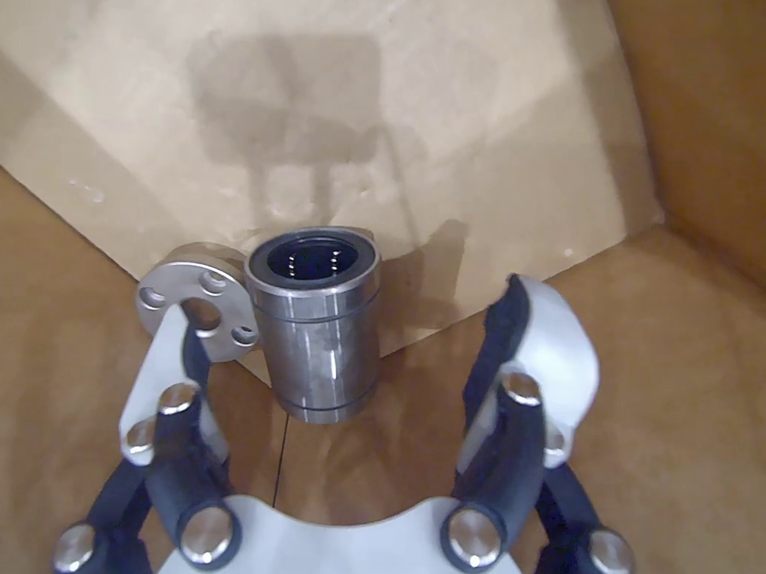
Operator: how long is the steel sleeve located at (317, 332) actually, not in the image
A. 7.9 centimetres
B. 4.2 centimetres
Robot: A
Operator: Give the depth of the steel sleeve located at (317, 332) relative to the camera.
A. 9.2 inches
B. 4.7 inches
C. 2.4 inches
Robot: B
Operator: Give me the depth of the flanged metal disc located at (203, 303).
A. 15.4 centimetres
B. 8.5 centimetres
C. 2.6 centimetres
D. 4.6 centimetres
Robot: A
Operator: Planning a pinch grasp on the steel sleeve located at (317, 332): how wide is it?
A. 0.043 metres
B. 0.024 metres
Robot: A
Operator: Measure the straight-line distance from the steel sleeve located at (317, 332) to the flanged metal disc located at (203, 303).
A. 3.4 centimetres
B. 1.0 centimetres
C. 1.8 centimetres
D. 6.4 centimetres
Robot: D
